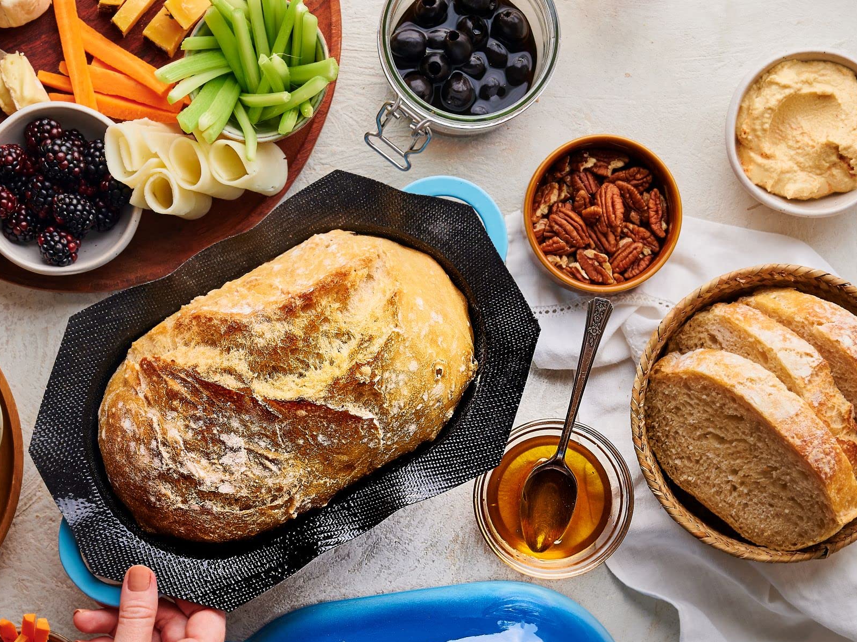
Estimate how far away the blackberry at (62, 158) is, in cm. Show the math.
Edge pixels: (64, 137), (64, 184)
Real size across the line of sight: about 3.0 cm
Apparent size = 184 - 137 = 47 px
Focal length: about 1760 px
Distance = focal length * real size / apparent size = 1760 * 3.0 / 47 = 112.3 cm
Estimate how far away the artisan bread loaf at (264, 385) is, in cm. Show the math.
Edge pixels: (108, 480), (462, 294)
Real size across the line of sight: about 24.2 cm
Apparent size = sqrt((462 - 108)^2 + (480 - 294)^2) = 400 px
Distance = focal length * real size / apparent size = 1760 * 24.2 / 400 = 106.5 cm
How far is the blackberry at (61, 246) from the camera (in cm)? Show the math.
Edge pixels: (37, 242), (80, 242)
Real size across the line of sight: about 2.7 cm
Apparent size = 80 - 37 = 43 px
Distance = focal length * real size / apparent size = 1760 * 2.7 / 43 = 110.5 cm
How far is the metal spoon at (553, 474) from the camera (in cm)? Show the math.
Edge pixels: (592, 300), (540, 551)
Real size across the line of sight: about 16.7 cm
Apparent size = sqrt((592 - 540)^2 + (551 - 300)^2) = 256 px
Distance = focal length * real size / apparent size = 1760 * 16.7 / 256 = 114.8 cm
